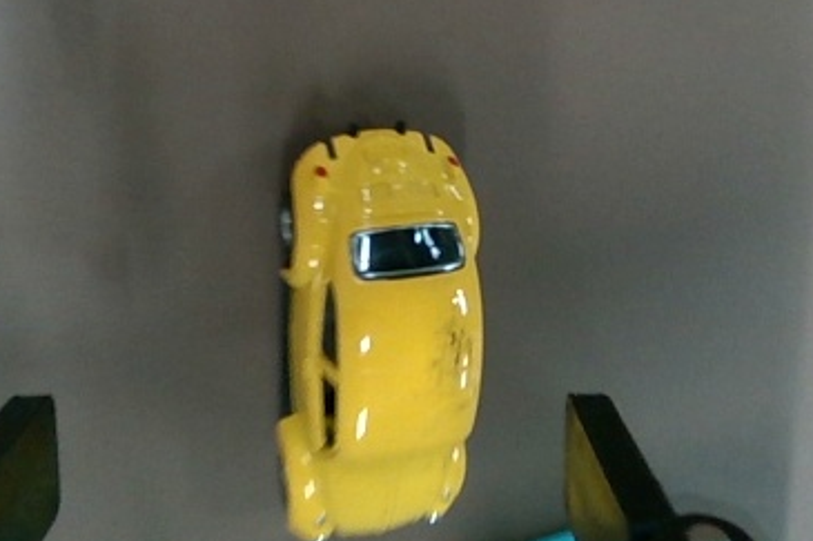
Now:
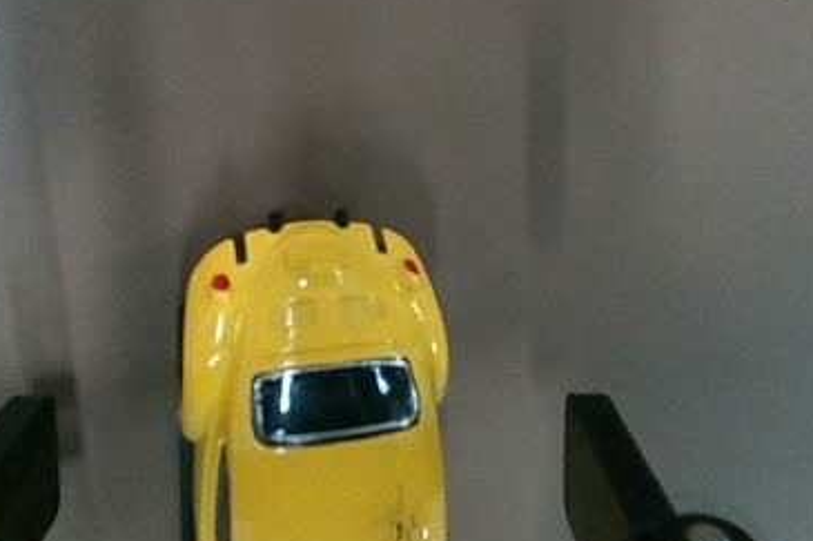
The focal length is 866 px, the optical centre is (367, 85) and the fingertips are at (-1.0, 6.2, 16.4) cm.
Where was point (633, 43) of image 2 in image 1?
out of view
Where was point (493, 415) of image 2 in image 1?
[507, 280]
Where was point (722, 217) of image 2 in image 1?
[674, 130]
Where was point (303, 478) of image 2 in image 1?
[387, 302]
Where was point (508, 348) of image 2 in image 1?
[519, 225]
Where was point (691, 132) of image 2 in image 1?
[652, 66]
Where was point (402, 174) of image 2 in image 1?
[441, 96]
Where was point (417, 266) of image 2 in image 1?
[456, 161]
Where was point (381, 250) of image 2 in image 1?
[430, 150]
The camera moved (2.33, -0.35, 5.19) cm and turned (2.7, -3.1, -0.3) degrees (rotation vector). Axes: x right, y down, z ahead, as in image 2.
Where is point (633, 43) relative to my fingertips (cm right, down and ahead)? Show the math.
Match in image 1: out of view, so can't triangulate
Estimated depth ≈ 16.6 cm
Right of the camera = (x - centre x) × depth / focal length = (633 - 367) × 16.6 / 866 = 5.1 cm
Down from the camera = (y - centre y) × depth / focal length = (43 - 85) × 16.6 / 866 = -0.8 cm
Offset = (right, down, depth) - fingertips = (5.1, -0.8, 16.6) - (-1.0, 6.2, 16.4) = (6.1, -7.0, 0.2) cm
Is that point where the fingertips would close? no
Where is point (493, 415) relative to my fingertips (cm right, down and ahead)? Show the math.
Match in image 1: (507, 280)
Lens distortion: small
Without the rotation = (507, 280) rotated by (-2.7, 3.1, 0.3) degrees = (556, 327)
Parallax in y = 327 - 415 = -88 px
Pixels from centre = 327 - 85 = 242 px
Depth = (focal length × move down - pixels from centre × move ahead) / parallax = (866 × (-0.35) - 242 × 5.19) / (-88) = (-303.1 - 1255.98) / (-88) = -1559.08 / (-88) = 17.7 cm
Right of the camera = (x - centre x) × depth / focal length = (493 - 367) × 17.7 / 866 = 2.6 cm
Down from the camera = (y - centre y) × depth / focal length = (415 - 85) × 17.7 / 866 = 6.7 cm
Offset = (right, down, depth) - fingertips = (2.6, 6.7, 17.7) - (-1.0, 6.2, 16.4) = (3.6, 0.5, 1.3) cm
Is that point where the fingertips would close? maybe
